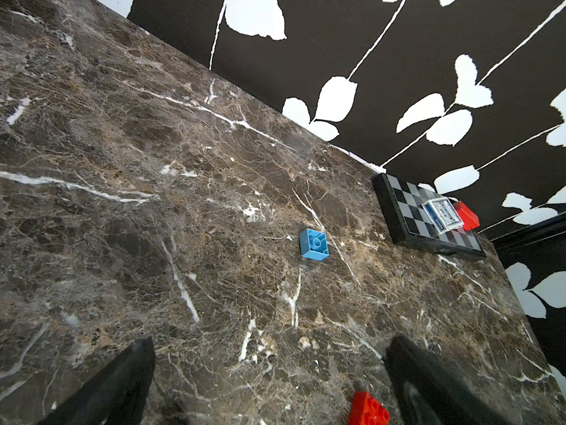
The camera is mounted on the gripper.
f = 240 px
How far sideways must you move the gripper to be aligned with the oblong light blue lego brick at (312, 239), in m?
Right 0.062 m.
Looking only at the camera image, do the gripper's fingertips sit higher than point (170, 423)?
Yes.
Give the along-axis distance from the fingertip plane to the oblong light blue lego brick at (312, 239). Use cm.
About 21.5 cm.
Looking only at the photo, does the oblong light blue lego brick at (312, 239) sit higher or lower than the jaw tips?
Higher.
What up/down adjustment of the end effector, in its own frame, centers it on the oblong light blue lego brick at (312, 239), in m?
Down 0.095 m.
